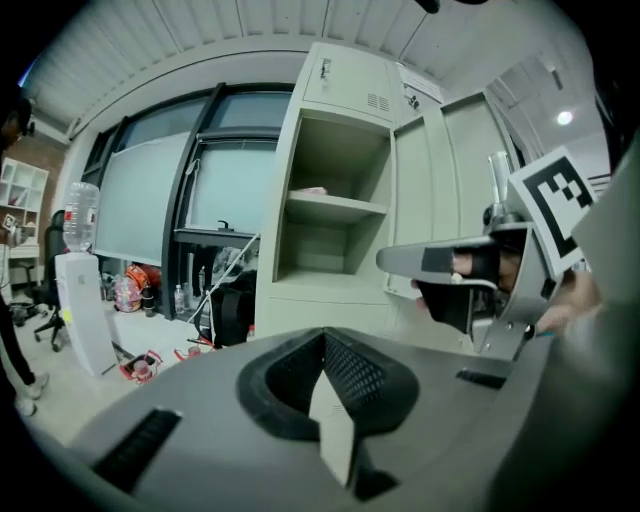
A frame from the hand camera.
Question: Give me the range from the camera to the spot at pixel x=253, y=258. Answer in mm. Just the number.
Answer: 1073

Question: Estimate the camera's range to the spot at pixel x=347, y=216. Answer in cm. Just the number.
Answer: 48.3

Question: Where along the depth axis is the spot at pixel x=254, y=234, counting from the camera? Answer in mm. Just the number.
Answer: 968

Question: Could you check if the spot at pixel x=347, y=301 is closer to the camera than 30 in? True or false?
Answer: True.

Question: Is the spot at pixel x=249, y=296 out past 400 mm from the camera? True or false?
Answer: True.

